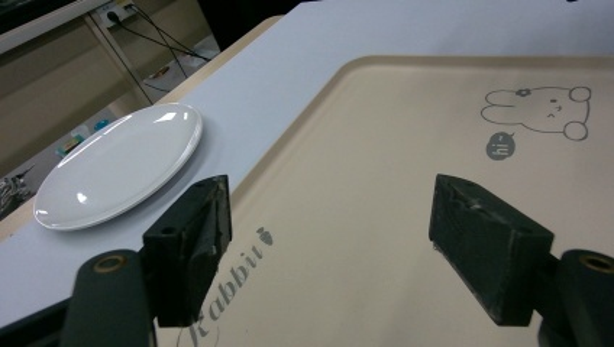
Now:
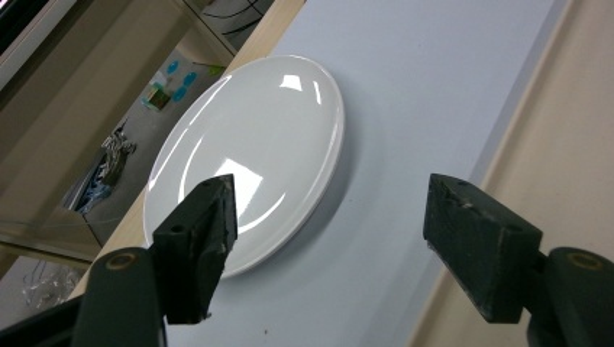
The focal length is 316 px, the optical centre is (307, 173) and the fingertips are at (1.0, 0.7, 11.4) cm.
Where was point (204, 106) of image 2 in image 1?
[100, 136]
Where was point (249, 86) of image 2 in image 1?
[140, 124]
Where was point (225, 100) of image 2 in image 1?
[119, 133]
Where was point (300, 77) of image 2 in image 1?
[177, 113]
